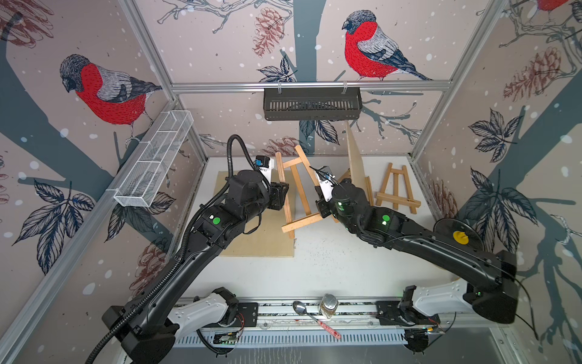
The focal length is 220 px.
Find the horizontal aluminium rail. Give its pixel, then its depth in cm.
(345, 88), 91.6 cm
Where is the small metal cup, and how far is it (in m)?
(329, 305), 0.670 m
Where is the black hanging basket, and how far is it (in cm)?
(283, 104), 107.8 cm
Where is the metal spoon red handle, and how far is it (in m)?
(299, 308), 0.752 m
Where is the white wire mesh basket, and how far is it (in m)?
(137, 190), 0.706 m
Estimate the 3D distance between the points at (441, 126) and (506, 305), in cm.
85.5
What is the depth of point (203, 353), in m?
0.68
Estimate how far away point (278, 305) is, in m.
0.78
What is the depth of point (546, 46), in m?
0.56
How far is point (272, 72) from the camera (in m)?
0.93
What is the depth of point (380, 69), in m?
0.92
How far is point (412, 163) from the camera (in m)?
1.25
